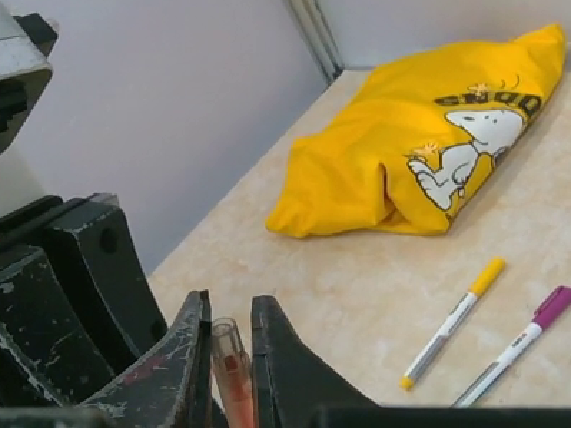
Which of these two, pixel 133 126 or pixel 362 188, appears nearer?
pixel 362 188

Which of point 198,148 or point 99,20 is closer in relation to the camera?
point 99,20

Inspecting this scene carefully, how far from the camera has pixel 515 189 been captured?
551 millimetres

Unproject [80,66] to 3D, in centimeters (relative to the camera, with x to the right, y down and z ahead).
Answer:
(-25.9, -18.6, 70.1)

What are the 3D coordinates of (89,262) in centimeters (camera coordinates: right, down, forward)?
(-5.4, 1.3, 15.0)

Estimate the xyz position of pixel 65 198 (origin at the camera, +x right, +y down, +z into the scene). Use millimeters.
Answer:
(-286, -20, 713)

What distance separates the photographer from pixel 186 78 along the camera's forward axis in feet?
2.62

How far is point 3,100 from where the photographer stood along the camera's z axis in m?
0.13

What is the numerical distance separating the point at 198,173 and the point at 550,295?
532mm

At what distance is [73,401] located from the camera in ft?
0.45

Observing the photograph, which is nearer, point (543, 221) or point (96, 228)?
point (96, 228)

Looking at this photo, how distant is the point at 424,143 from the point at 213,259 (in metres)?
0.30

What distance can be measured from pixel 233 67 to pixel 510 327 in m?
0.56

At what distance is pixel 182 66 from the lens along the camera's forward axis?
0.79 m

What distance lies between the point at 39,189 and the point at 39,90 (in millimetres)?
41

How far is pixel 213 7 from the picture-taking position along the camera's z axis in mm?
807

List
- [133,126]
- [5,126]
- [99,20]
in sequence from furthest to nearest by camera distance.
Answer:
[133,126]
[99,20]
[5,126]

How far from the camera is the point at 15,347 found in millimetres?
128

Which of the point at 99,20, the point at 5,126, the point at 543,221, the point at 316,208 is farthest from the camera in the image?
the point at 99,20

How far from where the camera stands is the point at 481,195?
0.57 m

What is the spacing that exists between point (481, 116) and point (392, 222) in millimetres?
135

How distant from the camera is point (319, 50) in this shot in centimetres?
92.8

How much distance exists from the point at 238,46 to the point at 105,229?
0.73m
